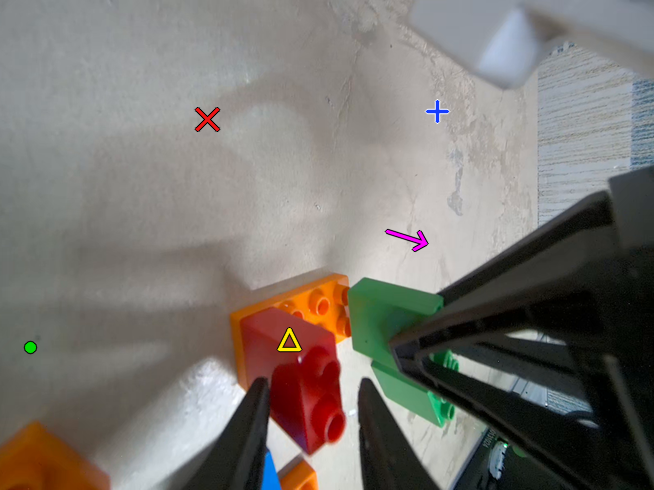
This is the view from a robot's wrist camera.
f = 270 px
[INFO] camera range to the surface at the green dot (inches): 2.8
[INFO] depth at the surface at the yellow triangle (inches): 3.5
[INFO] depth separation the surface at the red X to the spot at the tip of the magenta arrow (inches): 4.5
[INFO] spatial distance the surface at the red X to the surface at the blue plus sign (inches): 7.4
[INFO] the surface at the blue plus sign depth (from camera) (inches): 8.7
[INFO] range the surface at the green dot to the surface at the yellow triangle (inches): 2.8
